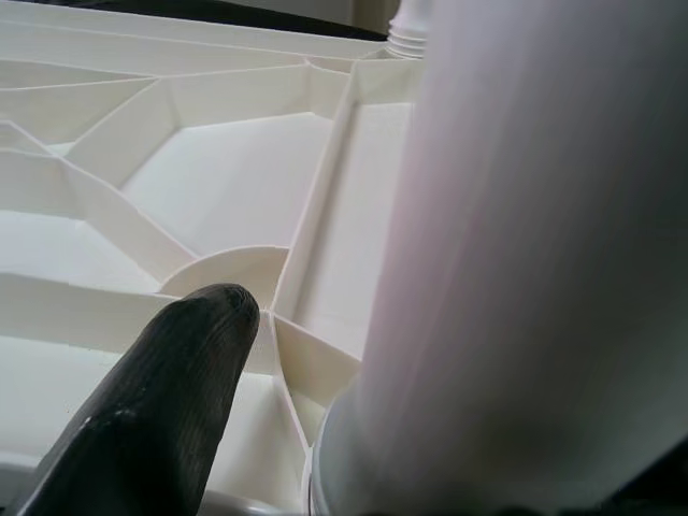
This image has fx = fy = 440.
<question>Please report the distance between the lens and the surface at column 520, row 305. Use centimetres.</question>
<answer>Around 5.4 centimetres.</answer>
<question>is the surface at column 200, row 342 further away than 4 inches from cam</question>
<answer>no</answer>
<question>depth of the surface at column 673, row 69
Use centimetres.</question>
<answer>The camera is 3.4 centimetres from the surface at column 673, row 69.</answer>
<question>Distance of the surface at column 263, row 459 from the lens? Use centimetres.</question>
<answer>It's roughly 10.3 centimetres from the lens.</answer>
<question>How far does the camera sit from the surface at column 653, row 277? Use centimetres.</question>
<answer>4.5 centimetres from the camera.</answer>
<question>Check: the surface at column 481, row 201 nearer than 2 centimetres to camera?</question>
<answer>no</answer>
